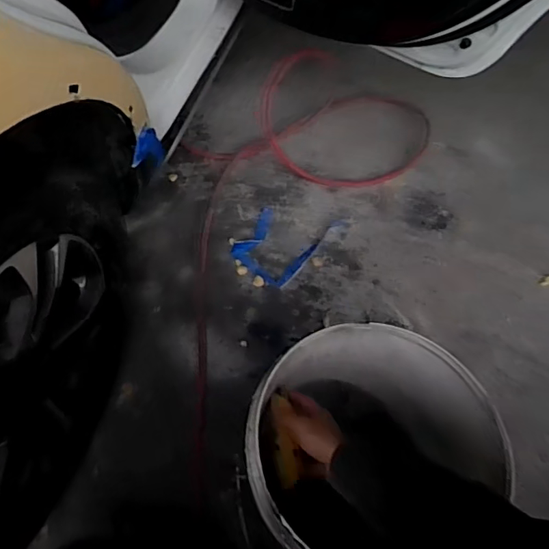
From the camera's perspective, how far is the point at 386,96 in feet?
4.758

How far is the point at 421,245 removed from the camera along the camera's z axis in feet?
4.012

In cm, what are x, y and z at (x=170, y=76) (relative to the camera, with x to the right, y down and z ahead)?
(-19.9, -37.9, 94.4)

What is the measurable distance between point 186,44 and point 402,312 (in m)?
0.721

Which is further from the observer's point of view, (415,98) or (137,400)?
(415,98)

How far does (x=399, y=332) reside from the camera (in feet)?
2.347

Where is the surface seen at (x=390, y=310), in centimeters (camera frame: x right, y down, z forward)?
(23.9, 7.2, 111.0)

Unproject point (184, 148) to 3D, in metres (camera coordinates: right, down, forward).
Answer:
(-0.236, -0.331, 1.314)

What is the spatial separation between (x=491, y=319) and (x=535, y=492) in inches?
13.92

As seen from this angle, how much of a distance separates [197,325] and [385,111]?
853 mm

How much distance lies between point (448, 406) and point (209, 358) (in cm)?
45.7

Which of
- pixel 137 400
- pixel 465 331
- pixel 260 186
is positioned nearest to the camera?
pixel 137 400

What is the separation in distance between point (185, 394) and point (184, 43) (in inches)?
27.56

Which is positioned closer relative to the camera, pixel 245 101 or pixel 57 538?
pixel 57 538

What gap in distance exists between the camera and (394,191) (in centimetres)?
125.4

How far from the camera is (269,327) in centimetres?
107.6

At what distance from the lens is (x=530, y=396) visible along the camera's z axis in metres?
1.027

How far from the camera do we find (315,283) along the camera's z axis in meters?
1.132

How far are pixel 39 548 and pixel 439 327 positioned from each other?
0.838m

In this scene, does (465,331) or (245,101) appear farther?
(245,101)

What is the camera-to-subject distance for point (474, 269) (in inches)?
45.01

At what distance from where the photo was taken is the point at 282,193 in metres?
1.240

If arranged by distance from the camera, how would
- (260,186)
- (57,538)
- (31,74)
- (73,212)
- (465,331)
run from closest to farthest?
(31,74) → (73,212) → (57,538) → (465,331) → (260,186)
